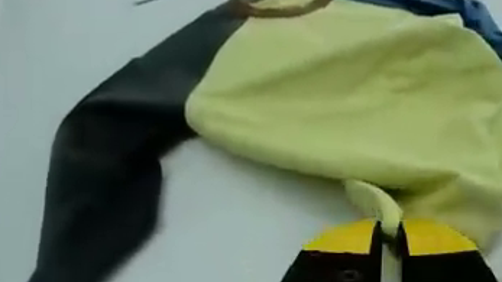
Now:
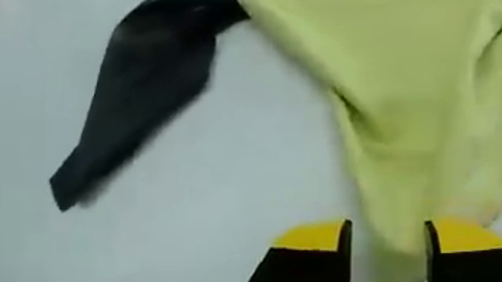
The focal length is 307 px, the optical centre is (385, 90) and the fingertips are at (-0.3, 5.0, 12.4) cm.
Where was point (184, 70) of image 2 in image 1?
[130, 202]
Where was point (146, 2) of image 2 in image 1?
[89, 97]
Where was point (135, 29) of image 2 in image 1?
[77, 134]
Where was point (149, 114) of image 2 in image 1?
[104, 255]
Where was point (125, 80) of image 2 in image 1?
[70, 206]
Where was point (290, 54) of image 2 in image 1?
[253, 171]
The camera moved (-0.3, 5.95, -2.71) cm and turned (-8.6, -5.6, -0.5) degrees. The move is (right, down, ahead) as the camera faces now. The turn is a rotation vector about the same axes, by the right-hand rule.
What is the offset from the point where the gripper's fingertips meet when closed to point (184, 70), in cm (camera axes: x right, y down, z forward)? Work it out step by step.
Match in image 1: (130, 202)
Lens distortion: too large to triangulate
Estimated depth ~ 17.7 cm
Right of the camera ~ -13.7 cm
Down from the camera ~ -1.4 cm
Offset = (right, down, depth) - fingertips = (-13.7, -1.4, 17.7) - (-0.3, 5.0, 12.4) = (-13.4, -6.4, 5.3) cm
Would closing now pinch that exact spot? no
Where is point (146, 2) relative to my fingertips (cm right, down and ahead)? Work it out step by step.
Match in image 1: (89, 97)
Lens distortion: too large to triangulate
Estimated depth ~ 21.1 cm
Right of the camera ~ -22.0 cm
Down from the camera ~ -8.2 cm
Offset = (right, down, depth) - fingertips = (-22.0, -8.2, 21.1) - (-0.3, 5.0, 12.4) = (-21.7, -13.2, 8.7) cm
Would closing now pinch that exact spot? no
